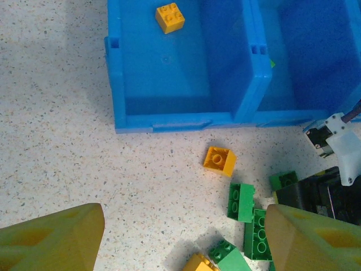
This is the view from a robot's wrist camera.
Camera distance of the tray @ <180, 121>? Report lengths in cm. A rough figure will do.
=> 26 centimeters.
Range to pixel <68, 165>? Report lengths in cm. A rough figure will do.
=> 27 centimeters.
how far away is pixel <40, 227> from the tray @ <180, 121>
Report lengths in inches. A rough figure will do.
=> 8 inches.
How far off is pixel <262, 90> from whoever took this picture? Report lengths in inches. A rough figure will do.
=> 9 inches.
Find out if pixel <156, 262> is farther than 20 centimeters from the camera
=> Yes.
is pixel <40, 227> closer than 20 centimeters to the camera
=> Yes.
